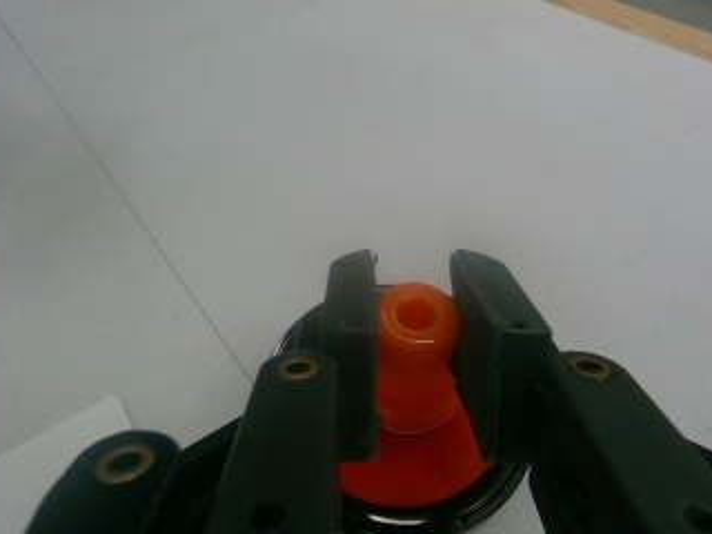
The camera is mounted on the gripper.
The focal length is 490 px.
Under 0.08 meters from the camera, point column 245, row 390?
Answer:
No
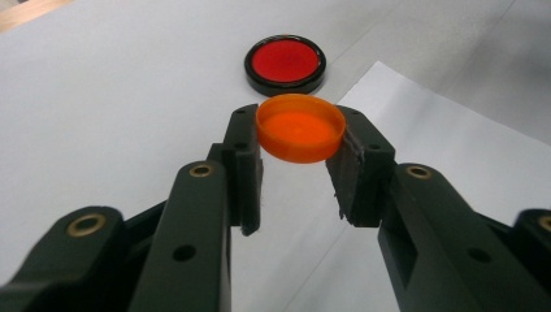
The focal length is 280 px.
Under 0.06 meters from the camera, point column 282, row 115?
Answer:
No
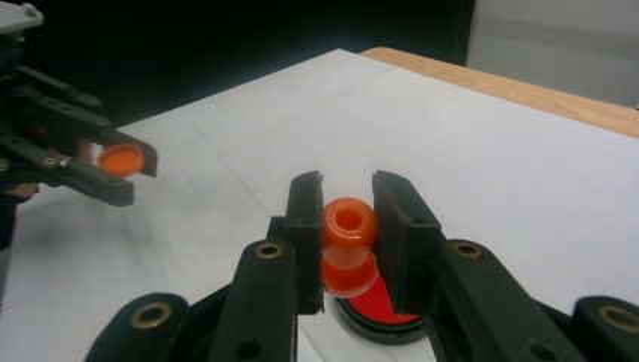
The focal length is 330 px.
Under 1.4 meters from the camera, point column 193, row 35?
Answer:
Yes
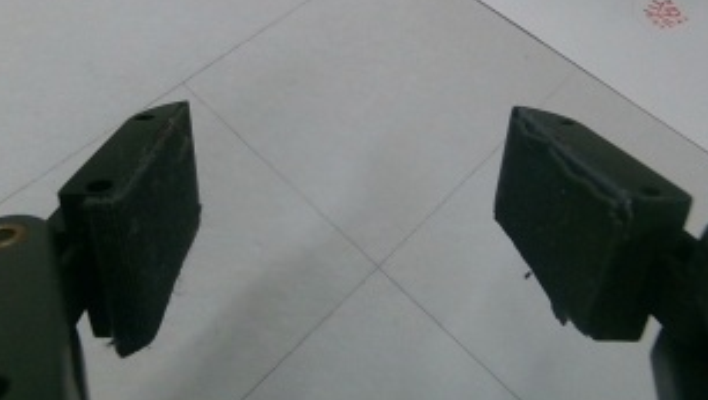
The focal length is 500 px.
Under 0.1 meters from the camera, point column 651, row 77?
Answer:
No
